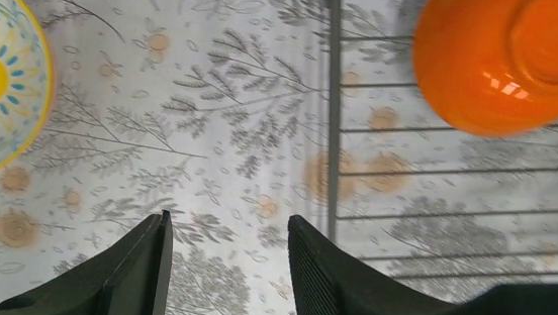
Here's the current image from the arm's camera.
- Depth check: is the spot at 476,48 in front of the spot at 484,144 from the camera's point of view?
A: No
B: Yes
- B: Yes
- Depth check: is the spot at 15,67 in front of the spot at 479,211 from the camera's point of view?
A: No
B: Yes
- B: Yes
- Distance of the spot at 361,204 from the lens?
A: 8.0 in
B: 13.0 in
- B: 13.0 in
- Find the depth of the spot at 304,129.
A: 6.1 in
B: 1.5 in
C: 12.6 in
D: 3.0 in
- C: 12.6 in
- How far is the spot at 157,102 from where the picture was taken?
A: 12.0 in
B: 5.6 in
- A: 12.0 in
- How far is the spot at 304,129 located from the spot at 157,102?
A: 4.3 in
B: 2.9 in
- A: 4.3 in
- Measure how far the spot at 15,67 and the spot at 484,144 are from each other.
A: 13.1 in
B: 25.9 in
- A: 13.1 in
